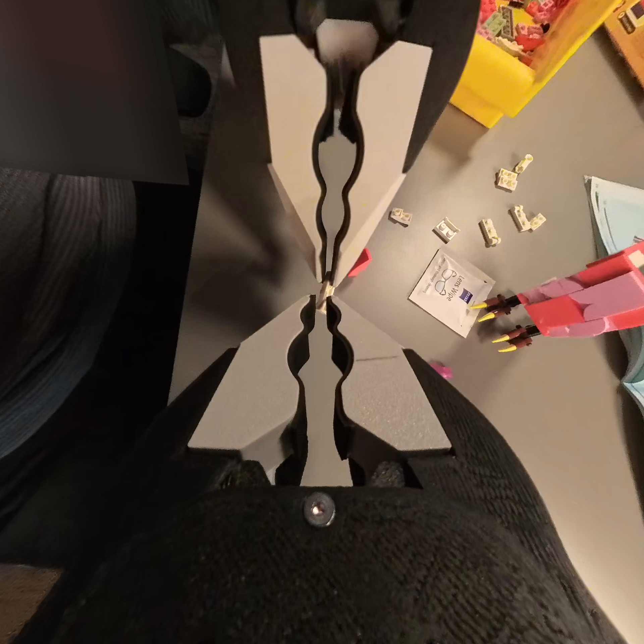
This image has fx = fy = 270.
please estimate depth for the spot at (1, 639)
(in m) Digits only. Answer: 0.590
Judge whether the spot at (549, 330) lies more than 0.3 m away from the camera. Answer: no
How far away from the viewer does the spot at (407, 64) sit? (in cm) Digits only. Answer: 10.1
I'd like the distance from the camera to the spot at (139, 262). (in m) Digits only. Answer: 0.231
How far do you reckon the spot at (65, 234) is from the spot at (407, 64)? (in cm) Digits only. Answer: 20.6
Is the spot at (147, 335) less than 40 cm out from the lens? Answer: yes
